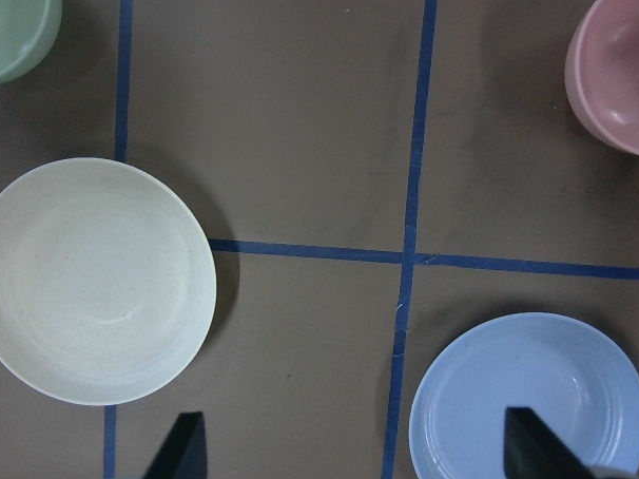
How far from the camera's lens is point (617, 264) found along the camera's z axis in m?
0.420

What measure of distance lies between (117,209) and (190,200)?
0.194 ft

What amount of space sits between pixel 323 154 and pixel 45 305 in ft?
0.876

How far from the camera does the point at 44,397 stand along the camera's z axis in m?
0.428

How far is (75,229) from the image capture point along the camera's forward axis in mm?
407

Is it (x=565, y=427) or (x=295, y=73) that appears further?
(x=565, y=427)

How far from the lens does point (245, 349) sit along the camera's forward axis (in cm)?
42.4

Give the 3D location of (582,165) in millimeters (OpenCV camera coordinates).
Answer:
(220, -62, 411)

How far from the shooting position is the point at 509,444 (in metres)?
0.142

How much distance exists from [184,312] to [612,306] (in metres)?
0.367

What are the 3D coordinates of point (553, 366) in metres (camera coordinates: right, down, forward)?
(0.203, 0.110, 0.426)

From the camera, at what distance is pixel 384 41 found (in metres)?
0.400

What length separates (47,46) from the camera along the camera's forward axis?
0.368 meters

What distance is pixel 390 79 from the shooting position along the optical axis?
40.3 centimetres

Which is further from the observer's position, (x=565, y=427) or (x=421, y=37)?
(x=565, y=427)

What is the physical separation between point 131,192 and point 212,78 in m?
0.114

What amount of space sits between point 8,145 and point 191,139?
0.153 meters

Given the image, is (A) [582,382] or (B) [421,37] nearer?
(B) [421,37]

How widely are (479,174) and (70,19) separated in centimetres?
35.9

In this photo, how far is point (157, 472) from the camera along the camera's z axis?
11.3 centimetres

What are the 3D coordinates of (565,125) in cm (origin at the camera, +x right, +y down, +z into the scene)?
(20.4, -9.5, 40.8)
